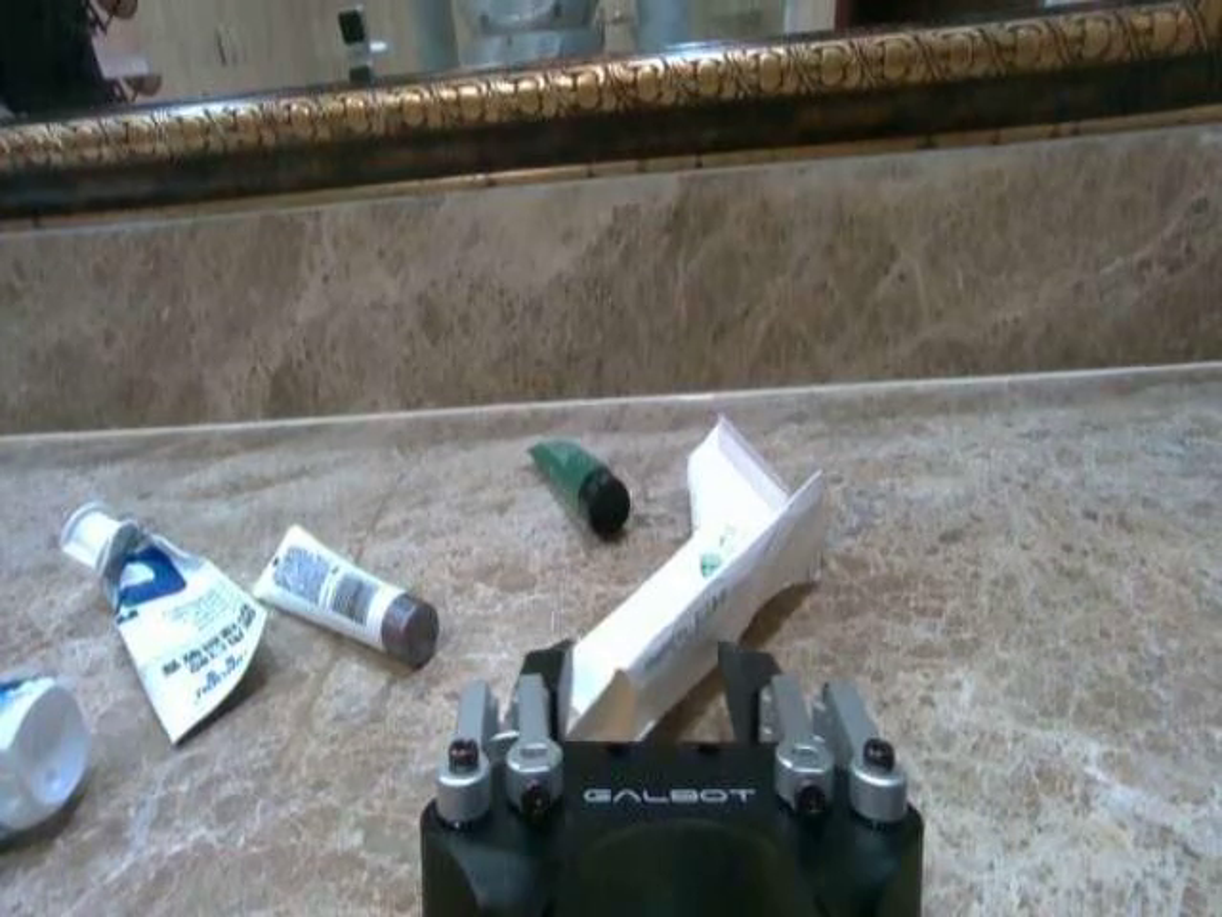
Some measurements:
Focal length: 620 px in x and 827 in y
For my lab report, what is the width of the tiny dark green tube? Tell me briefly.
Something like 1.0 in.

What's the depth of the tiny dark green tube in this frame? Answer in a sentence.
The depth is 13.0 in.

